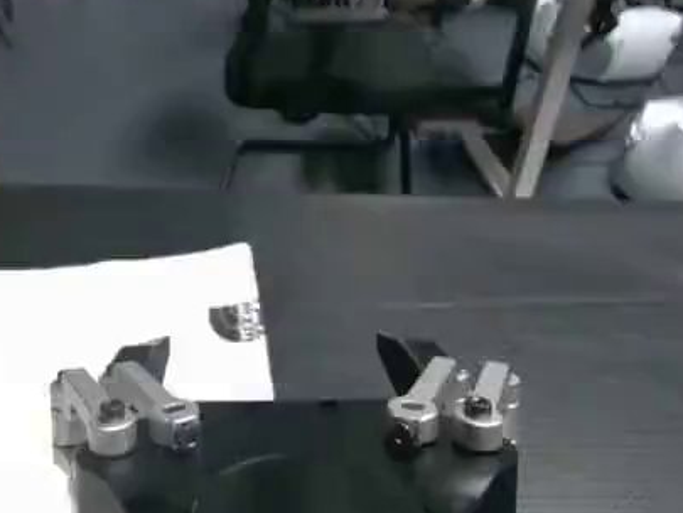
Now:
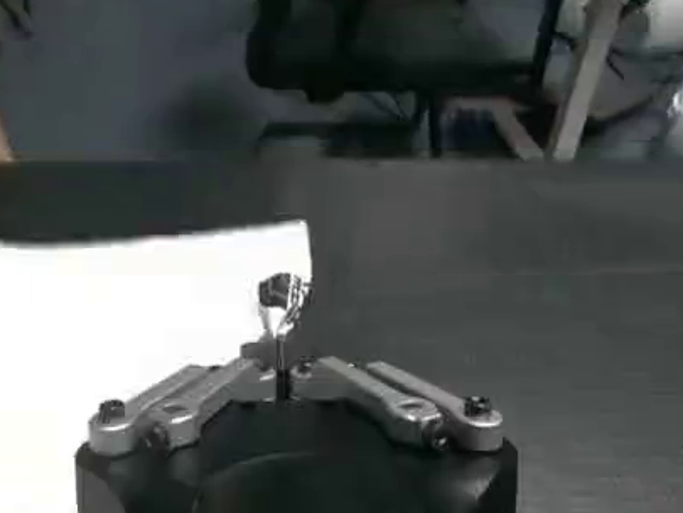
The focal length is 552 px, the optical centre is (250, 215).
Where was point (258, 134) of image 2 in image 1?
[235, 150]
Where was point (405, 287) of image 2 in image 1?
[339, 316]
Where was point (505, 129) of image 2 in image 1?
[473, 151]
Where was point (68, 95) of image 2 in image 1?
[47, 106]
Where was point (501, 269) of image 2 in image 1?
[426, 300]
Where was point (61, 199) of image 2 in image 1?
[29, 226]
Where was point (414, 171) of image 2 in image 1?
[357, 206]
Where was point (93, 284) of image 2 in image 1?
[55, 308]
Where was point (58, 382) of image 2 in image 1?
[18, 399]
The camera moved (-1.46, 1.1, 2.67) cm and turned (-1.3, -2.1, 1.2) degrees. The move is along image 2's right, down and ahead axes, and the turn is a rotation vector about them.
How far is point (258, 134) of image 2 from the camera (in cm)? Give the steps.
Match in image 1: (235, 150)
Lens distortion: small
With the camera's turn undone = (235, 150) rotated by (1.3, 2.1, -1.2) degrees = (254, 137)
Disparity in x = 254 - 258 = -4 px, too small to triangulate
Depth by eye ≈ 208.6 cm
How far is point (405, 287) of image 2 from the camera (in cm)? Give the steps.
Match in image 1: (339, 316)
Lens distortion: small
With the camera's turn undone = (339, 316) rotated by (1.3, 2.1, -1.2) degrees = (361, 302)
Disparity in x = 361 - 405 = -44 px
Pixels from centre = 361 - 250 = 111 px
Depth = (focal length × move right - pixels from centre × move ahead) / disparity = (552 × (-1.46) - 111 × 2.67) / (-44) = (-805.92 - 296.37) / (-44) = -1102.29 / (-44) = 25.1 cm
